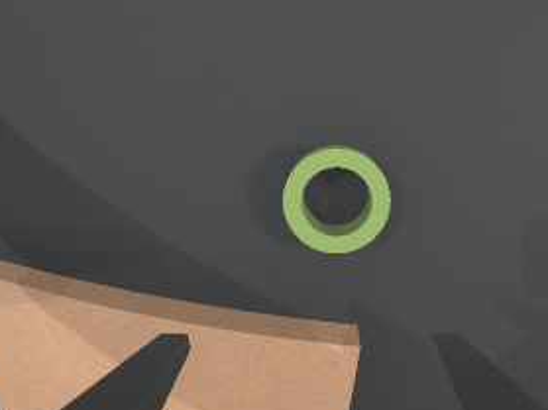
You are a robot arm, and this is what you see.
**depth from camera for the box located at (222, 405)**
Around 230 mm.

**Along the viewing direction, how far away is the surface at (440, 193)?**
Approximately 217 mm.

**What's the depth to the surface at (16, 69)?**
It's 229 mm away.

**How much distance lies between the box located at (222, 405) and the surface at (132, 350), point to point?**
approx 55 mm

